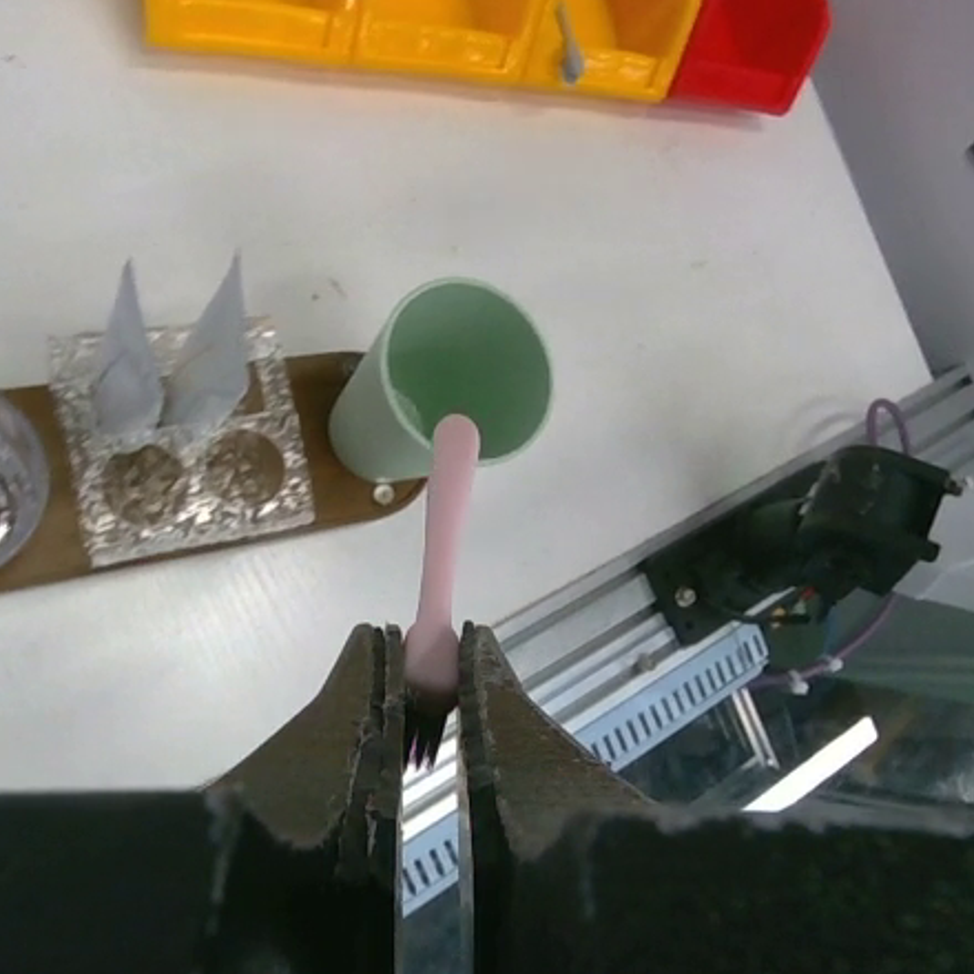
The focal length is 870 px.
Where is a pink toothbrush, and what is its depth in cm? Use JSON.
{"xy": [430, 640], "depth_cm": 14.1}
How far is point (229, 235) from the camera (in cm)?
51.4
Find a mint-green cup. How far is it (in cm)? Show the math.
Pixel: (457, 350)
Endpoints: (372, 347), (525, 446)
Size in pixels = √((525 - 372)² + (446 - 347)²) = 182 px
Actual size ≈ 8.5 cm
Distance = focal length × actual size / size in pixels = 870 × 8.5 / 182 = 40.6 cm
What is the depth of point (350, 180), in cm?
55.0
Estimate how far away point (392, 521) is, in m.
0.535
